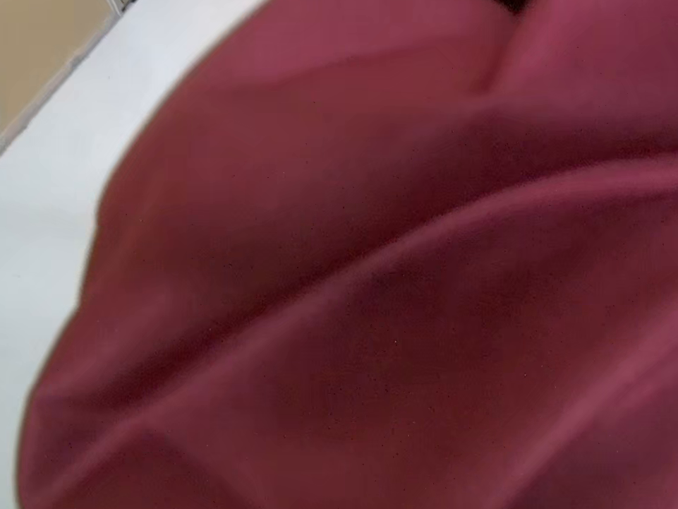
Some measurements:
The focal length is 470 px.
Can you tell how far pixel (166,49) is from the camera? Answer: ~33.2 centimeters
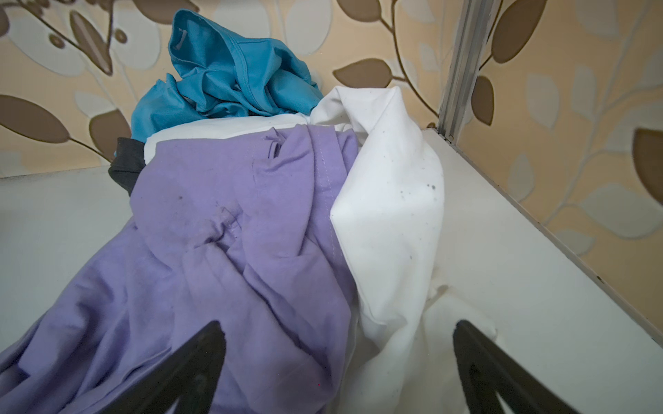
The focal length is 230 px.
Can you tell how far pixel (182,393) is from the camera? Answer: ~7.4 centimeters
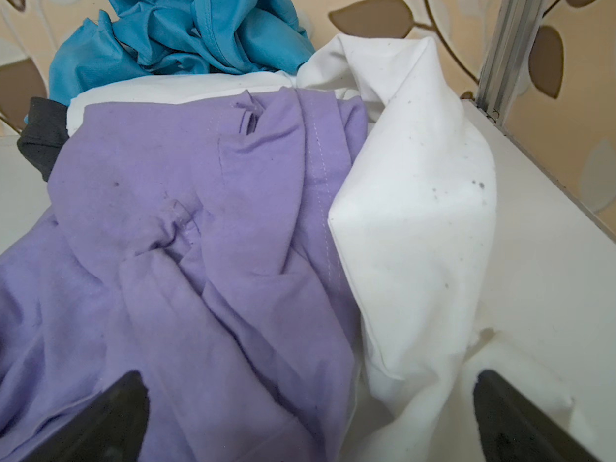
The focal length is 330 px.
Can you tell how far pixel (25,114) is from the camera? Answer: ~42.9 centimeters
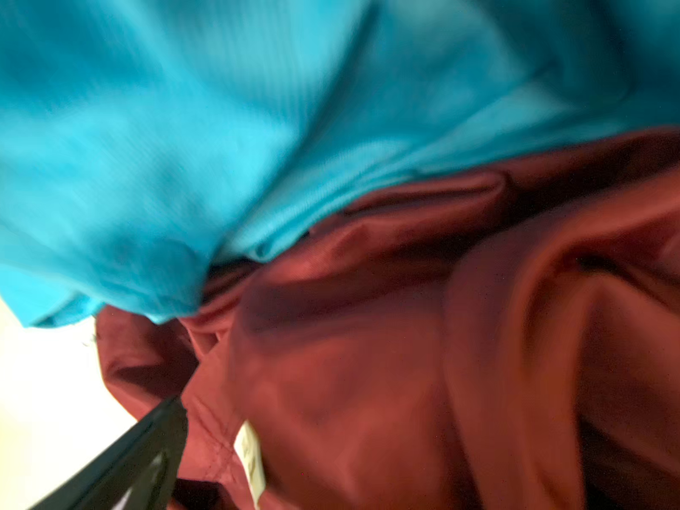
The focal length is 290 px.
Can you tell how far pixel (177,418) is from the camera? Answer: ~9.0 centimeters
